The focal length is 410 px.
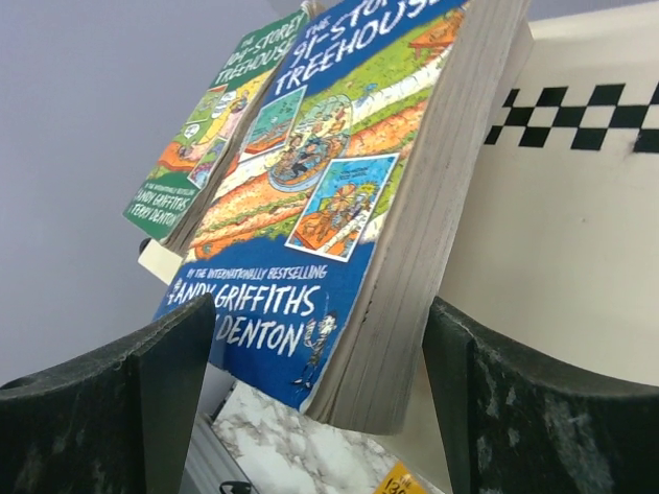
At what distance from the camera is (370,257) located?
0.397 feet

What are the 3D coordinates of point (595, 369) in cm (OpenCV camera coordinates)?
(9.4, 4.3, 14.3)

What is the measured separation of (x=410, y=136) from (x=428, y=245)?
0.120 ft

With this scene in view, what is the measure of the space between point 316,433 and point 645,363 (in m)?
0.64

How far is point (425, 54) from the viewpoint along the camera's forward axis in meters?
0.15

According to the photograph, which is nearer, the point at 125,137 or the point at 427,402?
the point at 427,402

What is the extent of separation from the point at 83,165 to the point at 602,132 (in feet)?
2.15

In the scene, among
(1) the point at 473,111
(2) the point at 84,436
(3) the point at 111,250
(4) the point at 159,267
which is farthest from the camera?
(3) the point at 111,250

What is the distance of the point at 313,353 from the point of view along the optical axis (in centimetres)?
11.7

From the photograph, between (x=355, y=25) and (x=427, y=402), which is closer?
(x=427, y=402)

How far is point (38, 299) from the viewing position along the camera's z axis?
618 millimetres

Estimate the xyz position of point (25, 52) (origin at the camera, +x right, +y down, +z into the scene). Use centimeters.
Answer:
(-40.0, -25.6, 53.6)

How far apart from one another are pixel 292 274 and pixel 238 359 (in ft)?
0.11

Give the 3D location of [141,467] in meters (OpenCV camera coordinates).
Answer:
(-0.043, 0.050, 0.092)

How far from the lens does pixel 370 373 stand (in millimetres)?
119

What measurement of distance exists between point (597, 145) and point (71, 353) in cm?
76.7

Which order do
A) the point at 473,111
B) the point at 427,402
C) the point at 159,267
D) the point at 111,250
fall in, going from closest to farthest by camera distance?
the point at 473,111
the point at 427,402
the point at 159,267
the point at 111,250

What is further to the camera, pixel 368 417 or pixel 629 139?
pixel 629 139

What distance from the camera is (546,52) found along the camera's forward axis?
0.721 feet

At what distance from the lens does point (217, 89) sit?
349mm

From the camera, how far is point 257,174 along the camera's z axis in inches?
7.79

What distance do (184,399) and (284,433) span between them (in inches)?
26.82

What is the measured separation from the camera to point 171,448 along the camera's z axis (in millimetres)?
110
